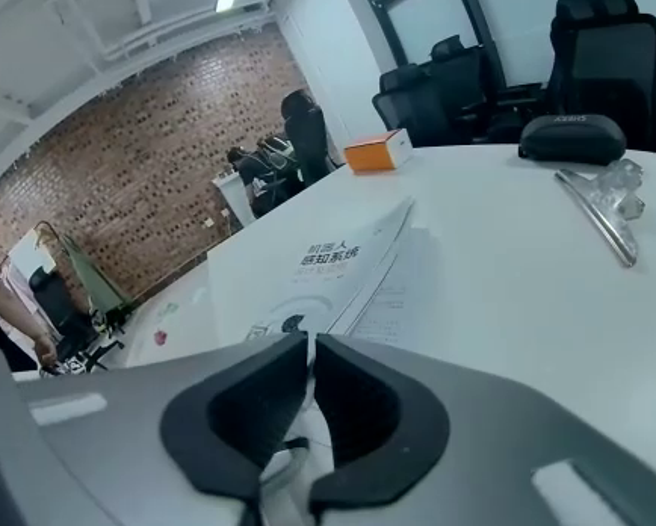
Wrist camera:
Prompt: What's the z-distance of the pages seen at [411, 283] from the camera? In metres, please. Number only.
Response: 0.225

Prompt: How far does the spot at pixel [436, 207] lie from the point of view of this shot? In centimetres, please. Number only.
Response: 30.1

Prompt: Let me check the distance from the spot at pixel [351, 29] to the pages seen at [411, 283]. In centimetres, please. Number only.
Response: 255.9

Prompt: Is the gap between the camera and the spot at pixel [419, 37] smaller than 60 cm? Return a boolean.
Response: False

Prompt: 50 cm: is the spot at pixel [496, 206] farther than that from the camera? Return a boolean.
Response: False

